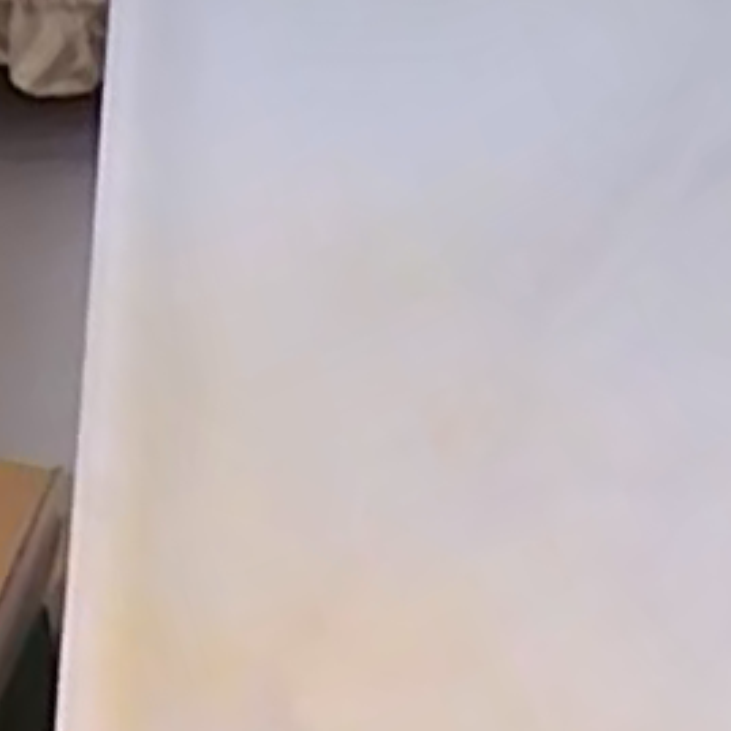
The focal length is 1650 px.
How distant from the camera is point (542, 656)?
0.427m

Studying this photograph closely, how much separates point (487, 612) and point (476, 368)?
0.300ft

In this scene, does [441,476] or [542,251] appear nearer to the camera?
[441,476]

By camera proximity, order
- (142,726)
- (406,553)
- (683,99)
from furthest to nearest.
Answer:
(683,99) → (406,553) → (142,726)

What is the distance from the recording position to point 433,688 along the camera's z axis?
41.6cm

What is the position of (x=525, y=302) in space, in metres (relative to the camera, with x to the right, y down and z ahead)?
(0.051, -0.020, 0.526)

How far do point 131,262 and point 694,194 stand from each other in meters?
0.200

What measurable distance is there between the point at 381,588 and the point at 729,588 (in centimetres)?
9.7

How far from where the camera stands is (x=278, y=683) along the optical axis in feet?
1.352

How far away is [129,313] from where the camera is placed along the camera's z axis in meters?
0.517

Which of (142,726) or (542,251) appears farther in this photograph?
(542,251)

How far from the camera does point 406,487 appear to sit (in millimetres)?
456

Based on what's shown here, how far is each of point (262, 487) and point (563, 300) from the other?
0.129 m

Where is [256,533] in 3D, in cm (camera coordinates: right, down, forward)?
(-2.9, 4.5, 44.3)

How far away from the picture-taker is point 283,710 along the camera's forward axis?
407mm

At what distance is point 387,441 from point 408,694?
80 millimetres

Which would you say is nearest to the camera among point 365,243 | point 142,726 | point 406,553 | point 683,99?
point 142,726

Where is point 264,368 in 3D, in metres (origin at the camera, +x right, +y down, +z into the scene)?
(-0.030, 0.001, 0.490)

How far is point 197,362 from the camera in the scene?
497 mm

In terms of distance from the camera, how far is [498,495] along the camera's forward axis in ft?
1.514

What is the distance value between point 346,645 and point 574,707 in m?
0.059

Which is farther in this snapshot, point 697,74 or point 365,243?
point 697,74

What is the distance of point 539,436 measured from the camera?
483 millimetres
